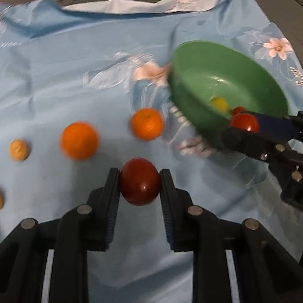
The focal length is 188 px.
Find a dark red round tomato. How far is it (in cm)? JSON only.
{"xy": [140, 181], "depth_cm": 10.4}
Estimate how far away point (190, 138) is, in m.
0.224
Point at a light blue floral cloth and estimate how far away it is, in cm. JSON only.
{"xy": [49, 74], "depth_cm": 29.2}
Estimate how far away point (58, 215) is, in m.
0.172
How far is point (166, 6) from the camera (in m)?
0.498
